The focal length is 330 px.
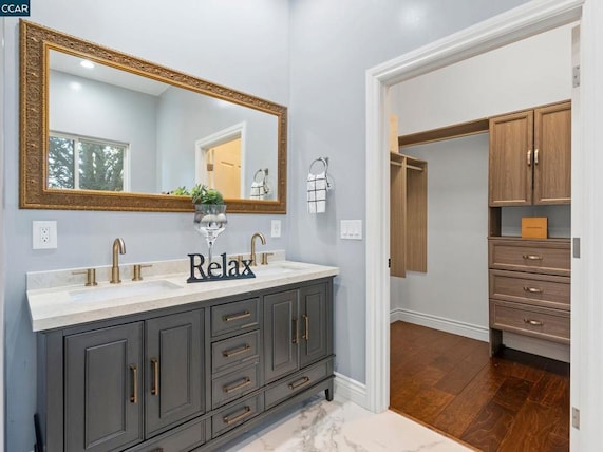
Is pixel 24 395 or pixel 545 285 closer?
pixel 24 395

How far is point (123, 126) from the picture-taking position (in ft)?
6.04

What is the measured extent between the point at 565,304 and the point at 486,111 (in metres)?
1.79

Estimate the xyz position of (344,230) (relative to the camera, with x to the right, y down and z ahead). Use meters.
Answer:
(0.30, 0.03, 2.27)

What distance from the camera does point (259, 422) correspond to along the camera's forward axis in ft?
5.79

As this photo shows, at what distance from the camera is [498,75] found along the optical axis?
2.99 metres

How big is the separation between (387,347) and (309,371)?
520 mm

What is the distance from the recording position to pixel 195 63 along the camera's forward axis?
2113mm

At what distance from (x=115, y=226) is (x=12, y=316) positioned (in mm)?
589

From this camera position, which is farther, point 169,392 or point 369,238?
point 369,238

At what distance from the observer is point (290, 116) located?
8.68 ft

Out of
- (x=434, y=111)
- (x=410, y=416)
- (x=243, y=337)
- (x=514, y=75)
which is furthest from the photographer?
(x=434, y=111)

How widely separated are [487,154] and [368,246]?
194 centimetres

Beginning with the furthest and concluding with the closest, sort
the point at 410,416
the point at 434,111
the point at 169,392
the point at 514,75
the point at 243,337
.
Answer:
1. the point at 434,111
2. the point at 514,75
3. the point at 410,416
4. the point at 243,337
5. the point at 169,392

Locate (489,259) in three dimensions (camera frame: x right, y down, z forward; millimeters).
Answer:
(1641, 290, 2852)

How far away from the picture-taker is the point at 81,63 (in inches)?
66.1

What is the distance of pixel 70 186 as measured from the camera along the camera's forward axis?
1645 millimetres

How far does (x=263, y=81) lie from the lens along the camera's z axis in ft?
8.14

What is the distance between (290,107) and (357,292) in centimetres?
154

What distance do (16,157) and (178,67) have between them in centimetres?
102

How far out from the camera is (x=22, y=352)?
5.02 ft

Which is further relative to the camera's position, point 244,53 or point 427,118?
point 427,118

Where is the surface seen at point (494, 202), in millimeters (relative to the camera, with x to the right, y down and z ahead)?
(1667, -205, 2817)
